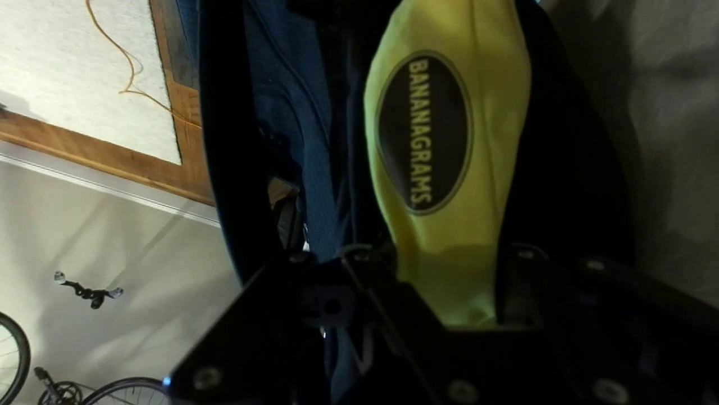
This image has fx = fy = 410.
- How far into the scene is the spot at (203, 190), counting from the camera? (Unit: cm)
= 309.4
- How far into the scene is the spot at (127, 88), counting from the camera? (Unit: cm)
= 209.7
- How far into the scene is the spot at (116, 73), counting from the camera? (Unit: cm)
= 199.2
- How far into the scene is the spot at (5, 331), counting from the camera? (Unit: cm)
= 244.1
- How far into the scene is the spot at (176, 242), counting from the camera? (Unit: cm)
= 305.1
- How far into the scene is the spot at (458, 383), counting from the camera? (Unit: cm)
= 7.2
